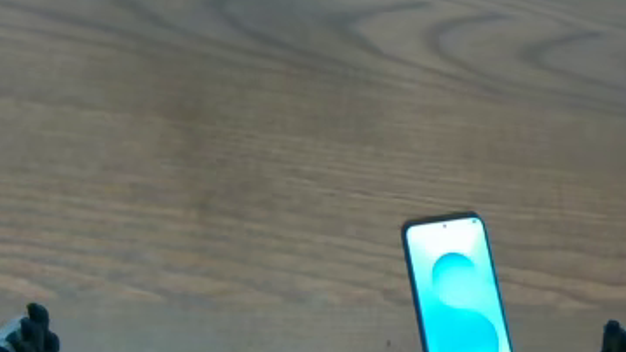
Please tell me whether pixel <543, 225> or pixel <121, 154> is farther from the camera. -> pixel <543, 225>
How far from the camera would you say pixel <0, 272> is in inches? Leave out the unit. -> 15.7
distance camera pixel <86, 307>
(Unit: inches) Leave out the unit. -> 16.0
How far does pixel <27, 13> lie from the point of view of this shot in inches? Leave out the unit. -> 17.7
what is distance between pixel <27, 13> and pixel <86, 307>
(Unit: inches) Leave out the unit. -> 9.2
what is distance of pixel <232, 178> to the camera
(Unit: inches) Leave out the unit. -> 17.9
